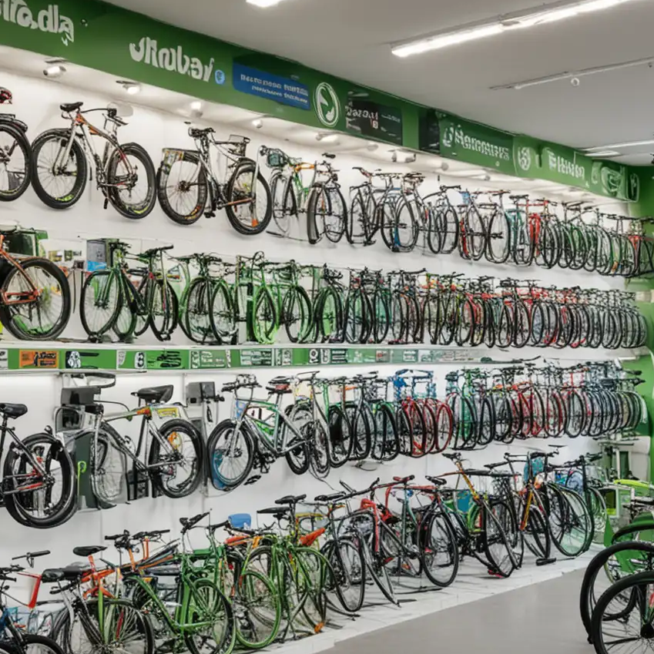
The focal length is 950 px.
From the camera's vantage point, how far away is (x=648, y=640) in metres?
5.46

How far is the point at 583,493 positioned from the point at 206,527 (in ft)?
15.7

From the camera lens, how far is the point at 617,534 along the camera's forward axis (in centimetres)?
639

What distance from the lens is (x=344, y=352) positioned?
793cm

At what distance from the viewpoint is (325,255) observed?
8.12 m

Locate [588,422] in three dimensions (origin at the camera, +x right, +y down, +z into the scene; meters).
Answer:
(2.91, 1.08, 10.73)

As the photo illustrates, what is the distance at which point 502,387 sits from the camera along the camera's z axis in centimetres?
965

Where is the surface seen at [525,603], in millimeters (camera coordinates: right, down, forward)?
(1624, 2270, 7752)

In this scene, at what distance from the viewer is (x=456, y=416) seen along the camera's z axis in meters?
9.13

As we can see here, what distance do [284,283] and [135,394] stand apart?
168 cm

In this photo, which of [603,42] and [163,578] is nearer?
[163,578]

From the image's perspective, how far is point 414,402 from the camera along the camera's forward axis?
8483mm

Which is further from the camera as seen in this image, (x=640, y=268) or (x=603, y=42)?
(x=640, y=268)

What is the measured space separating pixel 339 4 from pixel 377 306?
2825mm

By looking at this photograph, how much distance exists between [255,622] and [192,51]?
400 cm

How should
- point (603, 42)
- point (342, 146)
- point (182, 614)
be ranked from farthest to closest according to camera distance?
1. point (342, 146)
2. point (603, 42)
3. point (182, 614)

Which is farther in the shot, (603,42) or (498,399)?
(498,399)

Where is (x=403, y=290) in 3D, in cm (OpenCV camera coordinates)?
(68, -32, 859)

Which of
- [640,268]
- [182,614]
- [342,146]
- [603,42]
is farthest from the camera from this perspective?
[640,268]

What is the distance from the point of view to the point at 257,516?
23.8ft

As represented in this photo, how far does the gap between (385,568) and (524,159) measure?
15.6ft

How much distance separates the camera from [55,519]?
213 inches

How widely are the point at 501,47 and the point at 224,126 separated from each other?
2142mm
